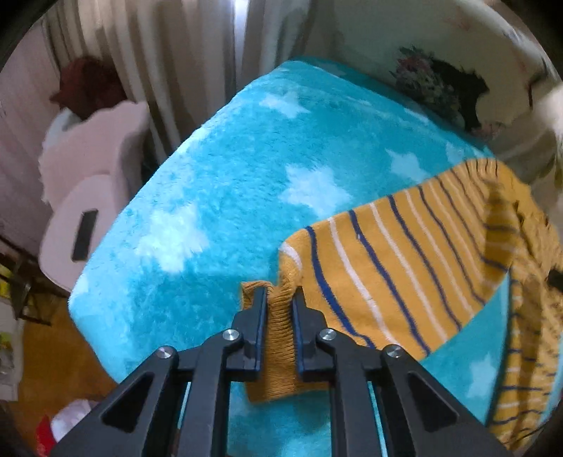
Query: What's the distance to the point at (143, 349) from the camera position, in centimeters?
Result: 10.7 centimeters.
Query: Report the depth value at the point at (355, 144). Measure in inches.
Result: 7.4 inches.
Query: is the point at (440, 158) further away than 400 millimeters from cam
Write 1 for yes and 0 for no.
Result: 0
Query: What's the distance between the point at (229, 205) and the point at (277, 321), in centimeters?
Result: 8.7 centimeters.
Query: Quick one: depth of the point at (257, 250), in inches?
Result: 5.5 inches.
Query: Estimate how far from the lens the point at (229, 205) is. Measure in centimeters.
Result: 15.0 centimeters.
